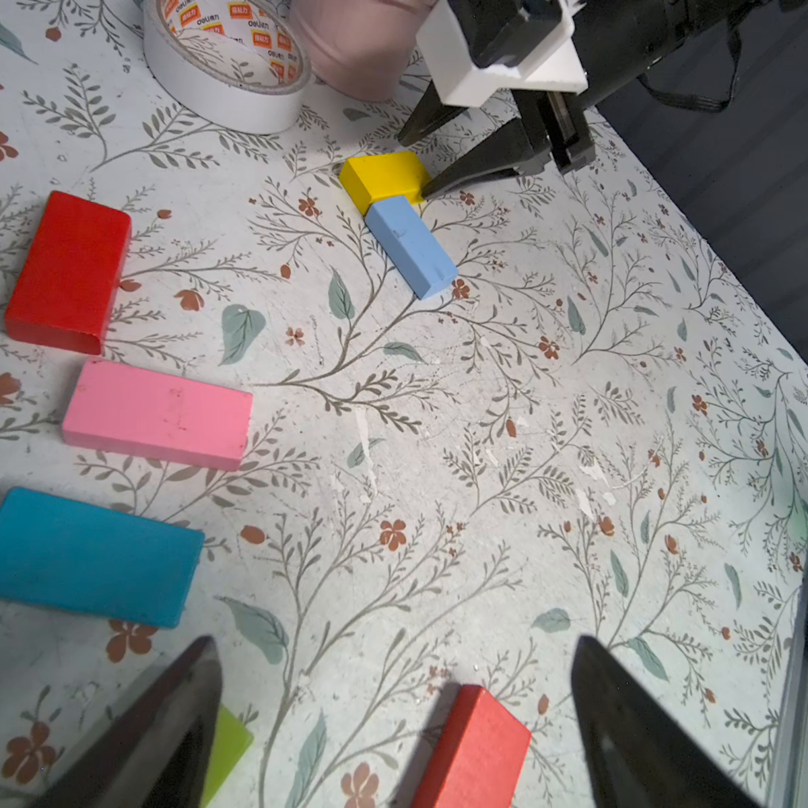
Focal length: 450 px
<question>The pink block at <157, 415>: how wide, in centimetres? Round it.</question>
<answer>3 centimetres</answer>
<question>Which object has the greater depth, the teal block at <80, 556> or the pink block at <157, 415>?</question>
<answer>the pink block</answer>
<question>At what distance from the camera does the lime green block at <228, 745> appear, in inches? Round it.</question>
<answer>5 inches</answer>
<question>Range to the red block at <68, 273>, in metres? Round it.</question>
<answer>0.17 metres</answer>
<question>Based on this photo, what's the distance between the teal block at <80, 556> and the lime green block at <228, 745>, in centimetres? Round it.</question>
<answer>7 centimetres</answer>
